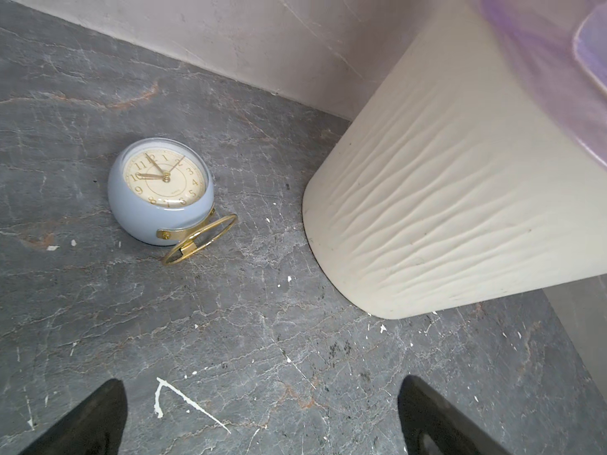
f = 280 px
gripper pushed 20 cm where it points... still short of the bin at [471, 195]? No.
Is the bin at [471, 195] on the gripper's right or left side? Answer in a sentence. The answer is right.
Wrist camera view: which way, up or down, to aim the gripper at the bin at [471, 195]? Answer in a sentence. Go up.
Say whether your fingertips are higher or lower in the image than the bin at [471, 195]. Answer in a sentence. The fingertips are lower in the image.
